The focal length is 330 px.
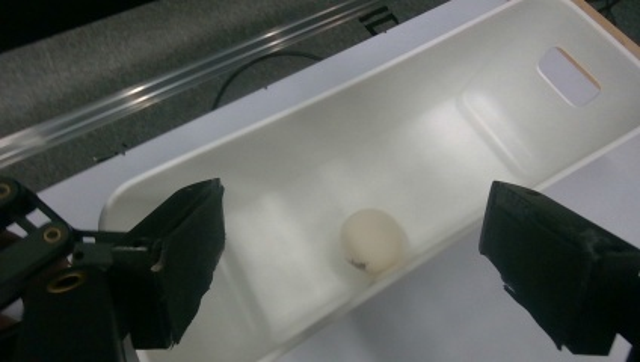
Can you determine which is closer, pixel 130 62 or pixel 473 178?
pixel 473 178

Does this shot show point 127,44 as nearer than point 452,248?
No

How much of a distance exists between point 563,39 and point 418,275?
173 millimetres

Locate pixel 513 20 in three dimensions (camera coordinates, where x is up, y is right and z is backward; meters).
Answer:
(0.099, 0.121, -0.202)

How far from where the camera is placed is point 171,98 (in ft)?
3.583

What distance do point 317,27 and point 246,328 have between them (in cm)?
115.7

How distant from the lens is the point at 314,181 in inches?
9.75

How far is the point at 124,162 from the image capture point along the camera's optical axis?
0.258m

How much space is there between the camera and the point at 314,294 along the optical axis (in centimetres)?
22.0

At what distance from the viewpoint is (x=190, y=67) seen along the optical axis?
109.5 centimetres

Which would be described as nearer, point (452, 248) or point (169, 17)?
point (452, 248)

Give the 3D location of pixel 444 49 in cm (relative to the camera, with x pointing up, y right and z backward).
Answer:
(7.6, 7.2, -18.8)

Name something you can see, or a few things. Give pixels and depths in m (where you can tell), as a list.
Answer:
- ball (372, 240)
- bin (421, 128): 0.263 m

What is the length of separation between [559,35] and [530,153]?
84 mm

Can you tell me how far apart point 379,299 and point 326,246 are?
0.050 m

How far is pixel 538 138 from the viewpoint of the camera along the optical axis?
240mm

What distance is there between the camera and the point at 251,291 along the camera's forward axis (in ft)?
0.727

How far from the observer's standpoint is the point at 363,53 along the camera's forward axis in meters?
0.293
